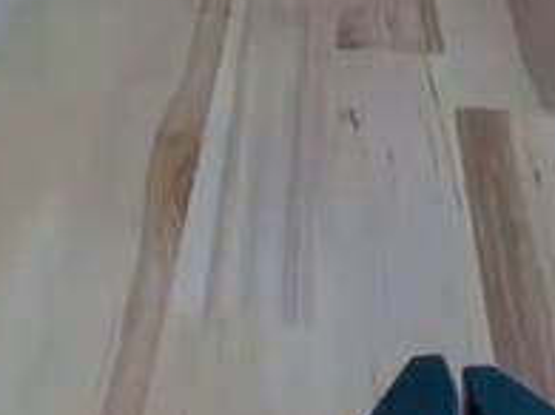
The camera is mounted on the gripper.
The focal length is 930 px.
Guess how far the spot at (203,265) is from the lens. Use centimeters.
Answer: ~27.0 centimeters
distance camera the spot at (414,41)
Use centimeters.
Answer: ~37.9 centimeters
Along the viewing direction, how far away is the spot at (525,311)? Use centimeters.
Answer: ~25.5 centimeters
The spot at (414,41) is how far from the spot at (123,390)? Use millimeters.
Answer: ~207 millimeters
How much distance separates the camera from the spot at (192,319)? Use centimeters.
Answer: ~25.2 centimeters
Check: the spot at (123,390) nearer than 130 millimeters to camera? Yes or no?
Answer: No
